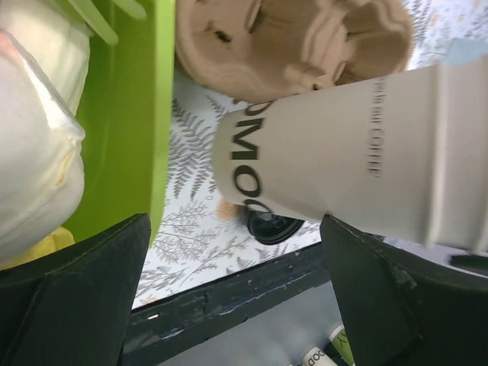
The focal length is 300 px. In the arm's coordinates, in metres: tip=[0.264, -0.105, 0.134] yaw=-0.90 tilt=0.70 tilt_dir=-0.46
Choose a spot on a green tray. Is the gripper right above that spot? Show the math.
Green tray: pixel (124, 110)
Where the gripper would land: (141, 139)
Gap right in the picture ~ -0.023 m
Gap up in the picture ~ 0.042 m
Picture right, in the arm's axes = (cos(yaw), sin(yaw)) = (cos(-0.90), sin(-0.90)) = (0.622, -0.783)
Picture up, in the arm's axes = (-sin(yaw), cos(yaw)) = (0.783, 0.622)
Move = gap right * picture right + gap up * picture up = -0.023 * (0.622, -0.783) + 0.042 * (0.783, 0.622) = (0.019, 0.044) m
Goal = tip + move = (0.264, -0.105) + (0.019, 0.044) = (0.283, -0.061) m
Distance to move = sqrt(0.019**2 + 0.044**2) = 0.048 m
Lined up (within 0.02 m)? 0.048 >= 0.02, so no
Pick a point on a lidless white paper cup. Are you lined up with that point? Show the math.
Lidless white paper cup: pixel (385, 154)
Where the gripper would land: (141, 139)
Gap right in the picture ~ 0.039 m
Gap up in the picture ~ 0.044 m (measured parallel to the ground, though from here the point appears below the landing spot)
Picture right, in the arm's axes = (cos(yaw), sin(yaw)) = (cos(-0.90), sin(-0.90)) = (0.622, -0.783)
Picture up, in the arm's axes = (-sin(yaw), cos(yaw)) = (0.783, 0.622)
Move = gap right * picture right + gap up * picture up = 0.039 * (0.622, -0.783) + 0.044 * (0.783, 0.622) = (0.059, -0.003) m
Goal = tip + move = (0.264, -0.105) + (0.059, -0.003) = (0.323, -0.108) m
Distance to move = sqrt(0.059**2 + (-0.003)**2) = 0.059 m
Lined up (within 0.02 m)? 0.059 >= 0.02, so no
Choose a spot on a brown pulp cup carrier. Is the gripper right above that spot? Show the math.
Brown pulp cup carrier: pixel (258, 51)
Where the gripper would land: (141, 139)
Gap right in the picture ~ 0.079 m
Gap up in the picture ~ 0.060 m
Picture right, in the arm's axes = (cos(yaw), sin(yaw)) = (cos(-0.90), sin(-0.90)) = (0.622, -0.783)
Picture up, in the arm's axes = (-sin(yaw), cos(yaw)) = (0.783, 0.622)
Move = gap right * picture right + gap up * picture up = 0.079 * (0.622, -0.783) + 0.060 * (0.783, 0.622) = (0.096, -0.025) m
Goal = tip + move = (0.264, -0.105) + (0.096, -0.025) = (0.360, -0.130) m
Distance to move = sqrt(0.096**2 + (-0.025)**2) = 0.099 m
Lined up (within 0.02 m)? 0.099 >= 0.02, so no
